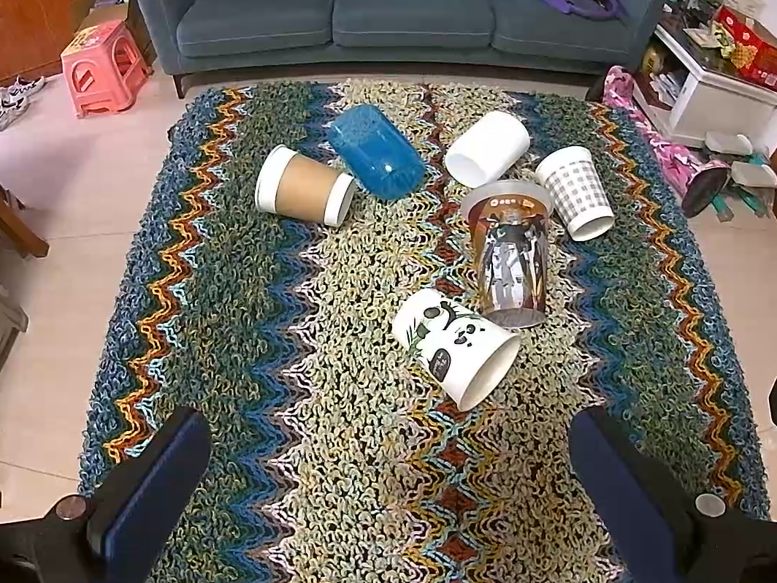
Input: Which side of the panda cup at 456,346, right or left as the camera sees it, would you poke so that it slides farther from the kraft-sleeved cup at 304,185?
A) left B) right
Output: A
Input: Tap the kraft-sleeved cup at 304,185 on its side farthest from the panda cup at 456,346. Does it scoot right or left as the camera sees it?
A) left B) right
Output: B
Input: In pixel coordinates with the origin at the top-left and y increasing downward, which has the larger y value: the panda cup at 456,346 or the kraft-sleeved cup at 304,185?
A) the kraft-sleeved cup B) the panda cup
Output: B
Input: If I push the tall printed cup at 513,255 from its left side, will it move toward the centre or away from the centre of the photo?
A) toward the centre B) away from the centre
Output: B
